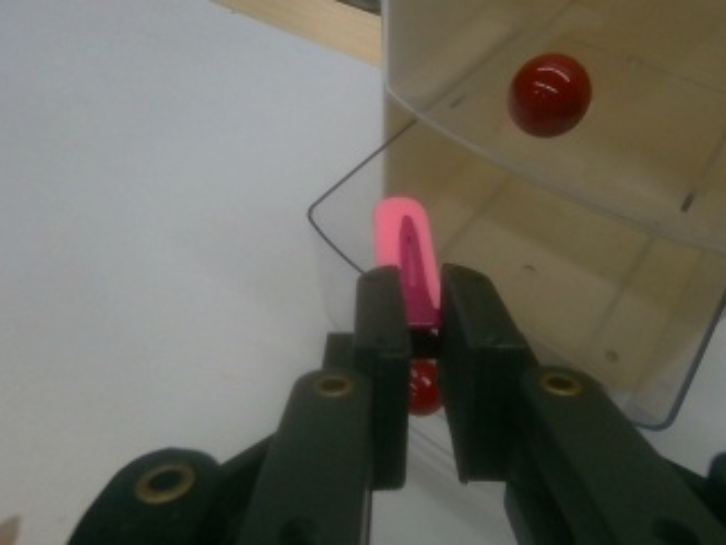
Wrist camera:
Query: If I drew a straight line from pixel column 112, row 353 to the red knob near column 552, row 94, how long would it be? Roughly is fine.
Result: 0.21 metres.
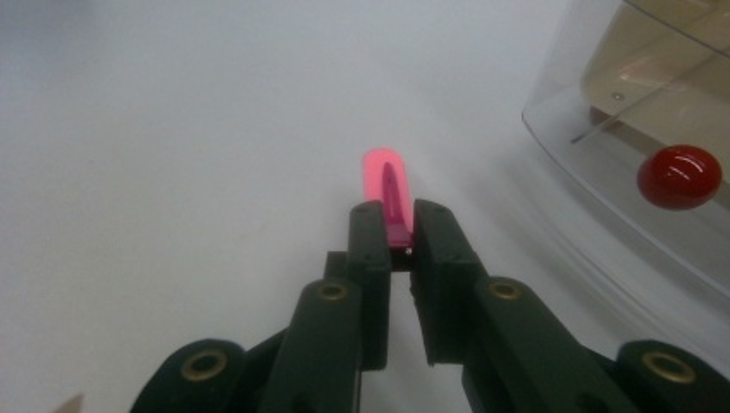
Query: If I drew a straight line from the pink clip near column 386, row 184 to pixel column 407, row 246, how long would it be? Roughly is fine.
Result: 0.04 metres.
